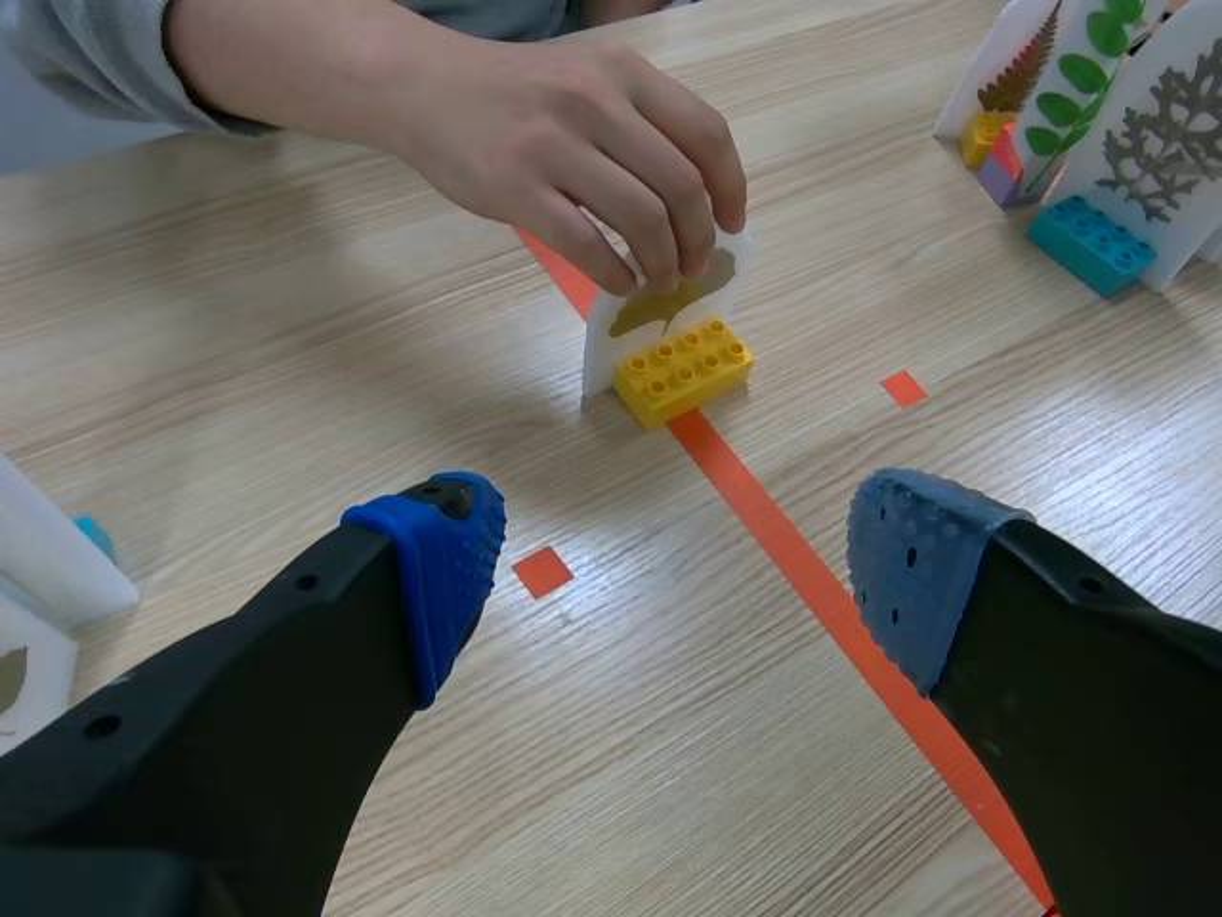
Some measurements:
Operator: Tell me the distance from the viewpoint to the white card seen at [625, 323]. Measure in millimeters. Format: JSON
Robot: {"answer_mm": 348}
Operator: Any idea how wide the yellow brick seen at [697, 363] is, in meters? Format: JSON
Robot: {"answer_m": 0.037}
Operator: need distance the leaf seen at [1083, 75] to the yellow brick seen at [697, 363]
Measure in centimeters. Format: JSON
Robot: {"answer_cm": 29.8}
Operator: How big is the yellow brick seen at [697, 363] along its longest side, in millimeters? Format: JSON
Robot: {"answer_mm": 67}
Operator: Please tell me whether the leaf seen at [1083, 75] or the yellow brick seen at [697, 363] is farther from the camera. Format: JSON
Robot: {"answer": "leaf"}
